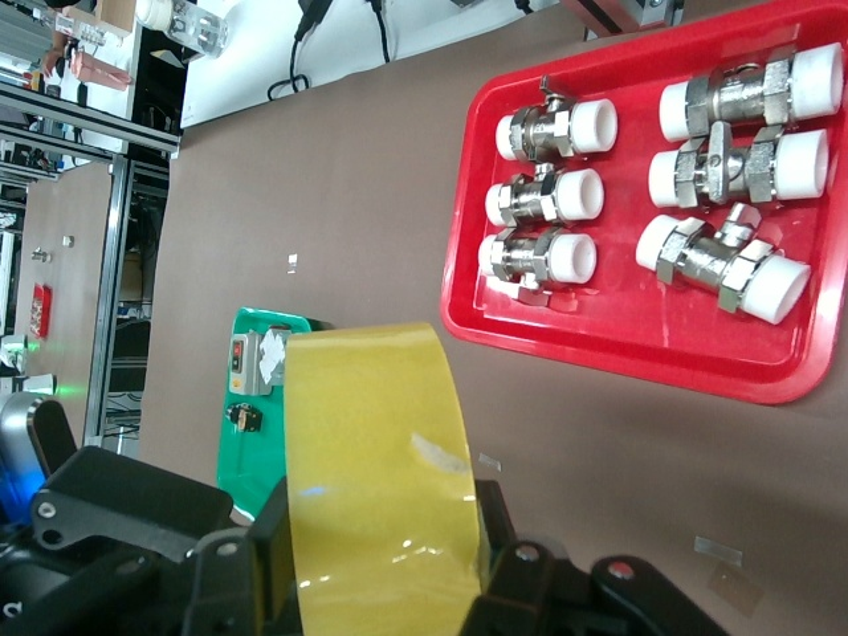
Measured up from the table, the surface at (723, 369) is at 2 cm.
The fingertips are 30 cm off the table.
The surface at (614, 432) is 0 cm above the table.
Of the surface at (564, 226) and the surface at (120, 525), the surface at (564, 226) is lower.
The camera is 41 cm above the table.
